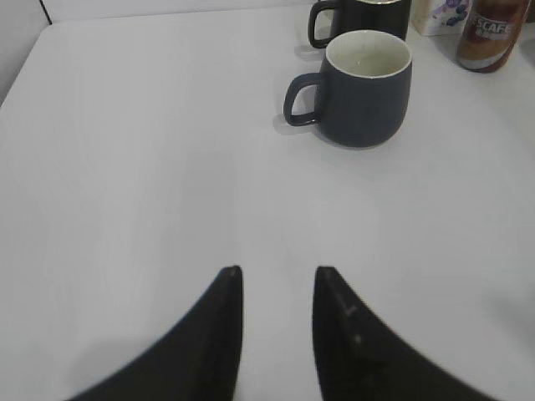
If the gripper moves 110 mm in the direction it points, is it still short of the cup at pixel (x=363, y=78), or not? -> yes
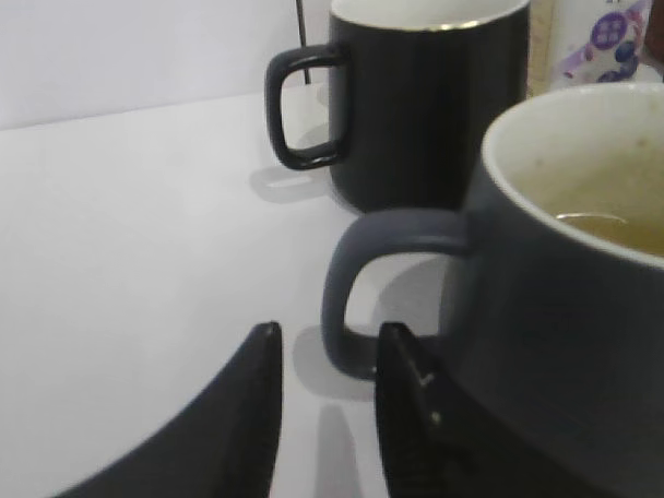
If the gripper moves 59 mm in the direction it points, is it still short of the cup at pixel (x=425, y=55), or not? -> yes
